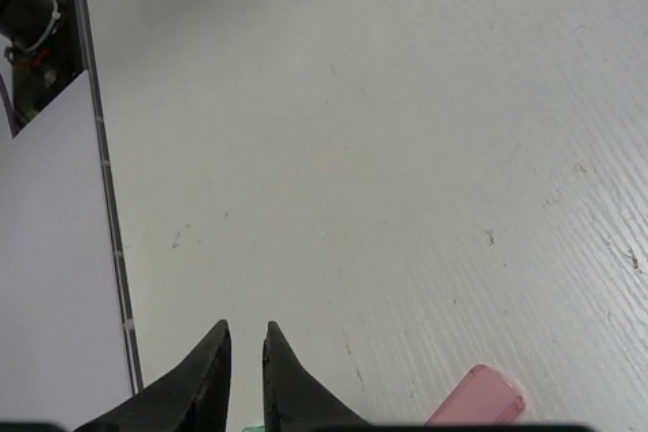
[request] The pink highlighter located at (482, 397) sits on which side of the fingers, left or right?
A. right
B. left
[reply] A. right
[request] In the direction the fingers point, how far is the pink highlighter located at (482, 397) ahead of the jaws? A rough figure will do.
[reply] 1 inch
